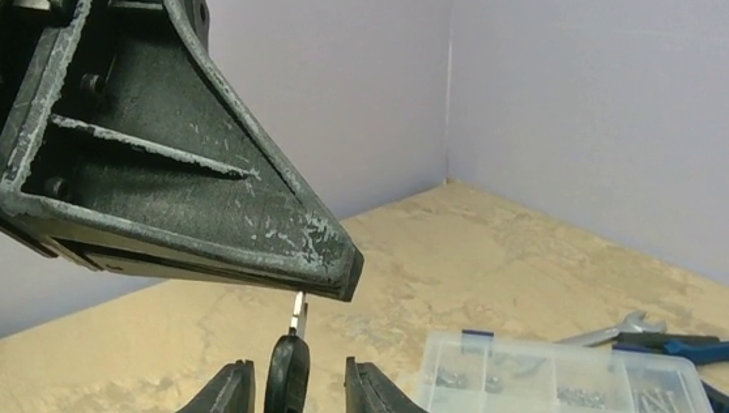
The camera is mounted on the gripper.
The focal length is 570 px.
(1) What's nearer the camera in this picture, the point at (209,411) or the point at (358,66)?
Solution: point at (209,411)
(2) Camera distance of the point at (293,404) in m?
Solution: 0.127
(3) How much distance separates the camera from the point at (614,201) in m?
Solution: 0.703
